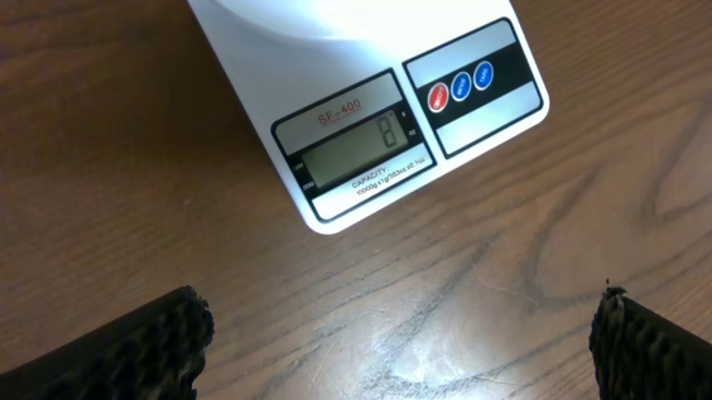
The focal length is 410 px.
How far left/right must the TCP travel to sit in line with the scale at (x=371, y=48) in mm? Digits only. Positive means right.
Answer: -17
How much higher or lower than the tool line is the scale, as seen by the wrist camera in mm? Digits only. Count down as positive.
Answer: -38
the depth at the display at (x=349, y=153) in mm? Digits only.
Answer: 205
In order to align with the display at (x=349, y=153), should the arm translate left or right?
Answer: left
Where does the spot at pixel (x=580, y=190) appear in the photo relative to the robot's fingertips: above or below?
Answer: above
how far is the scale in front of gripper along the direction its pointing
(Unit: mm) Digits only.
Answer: 141
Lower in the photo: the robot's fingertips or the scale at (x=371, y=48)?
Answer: the robot's fingertips
